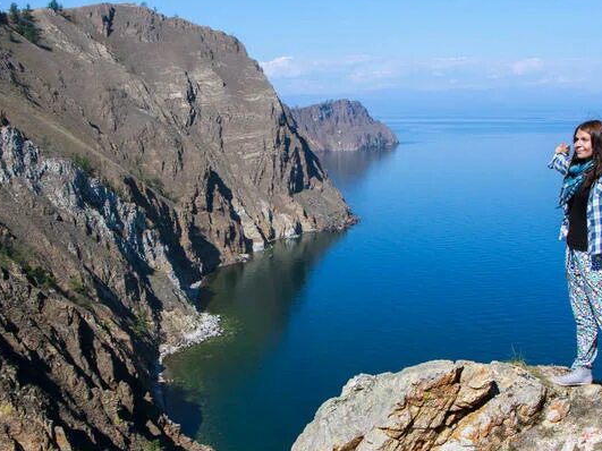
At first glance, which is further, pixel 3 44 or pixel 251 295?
pixel 3 44

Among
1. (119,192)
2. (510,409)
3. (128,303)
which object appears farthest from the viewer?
(119,192)

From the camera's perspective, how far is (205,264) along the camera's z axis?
201 ft

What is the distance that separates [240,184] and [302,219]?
852cm

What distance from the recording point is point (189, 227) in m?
62.1

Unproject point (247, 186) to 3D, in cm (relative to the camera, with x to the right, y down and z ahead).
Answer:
(-651, -477, 7660)

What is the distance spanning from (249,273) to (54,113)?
24.1 metres

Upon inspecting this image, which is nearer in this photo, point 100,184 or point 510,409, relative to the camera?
point 510,409

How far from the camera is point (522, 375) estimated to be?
30.2 feet

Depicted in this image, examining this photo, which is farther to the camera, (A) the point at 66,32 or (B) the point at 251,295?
(A) the point at 66,32

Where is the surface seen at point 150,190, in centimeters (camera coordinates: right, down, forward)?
(-1405, -323, 5843)

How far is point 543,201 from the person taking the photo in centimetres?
8075

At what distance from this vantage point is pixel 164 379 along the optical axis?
3723 cm

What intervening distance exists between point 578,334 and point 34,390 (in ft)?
56.2

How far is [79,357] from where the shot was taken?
85.7 feet

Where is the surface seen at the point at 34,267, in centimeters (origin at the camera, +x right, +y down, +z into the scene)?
(-1431, 227, 3370)

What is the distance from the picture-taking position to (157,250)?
50.6m

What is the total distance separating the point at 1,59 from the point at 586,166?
6486cm

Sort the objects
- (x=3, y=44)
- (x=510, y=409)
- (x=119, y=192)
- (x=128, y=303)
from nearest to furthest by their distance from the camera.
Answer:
(x=510, y=409) → (x=128, y=303) → (x=119, y=192) → (x=3, y=44)

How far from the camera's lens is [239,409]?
111 feet

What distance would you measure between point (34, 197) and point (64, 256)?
5520 mm

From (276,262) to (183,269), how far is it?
11308mm

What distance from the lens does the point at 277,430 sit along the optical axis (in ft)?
104
